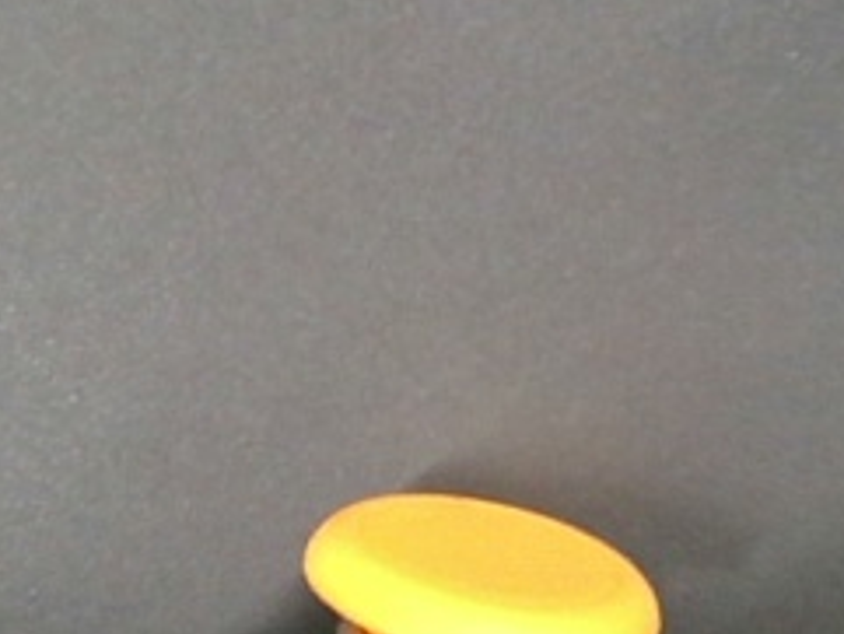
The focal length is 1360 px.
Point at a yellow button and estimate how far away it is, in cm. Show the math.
Position in the image: (478, 590)
Edges: (310, 578), (655, 616)
Size in pixels = √((655 − 310)² + (616 − 578)²) = 347 px
Actual size ≈ 3.7 cm
Depth = focal length × actual size / size in pixels = 1360 × 3.7 / 347 = 14.5 cm
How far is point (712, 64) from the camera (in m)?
0.16
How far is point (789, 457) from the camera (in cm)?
16.4
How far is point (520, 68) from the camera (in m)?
0.16
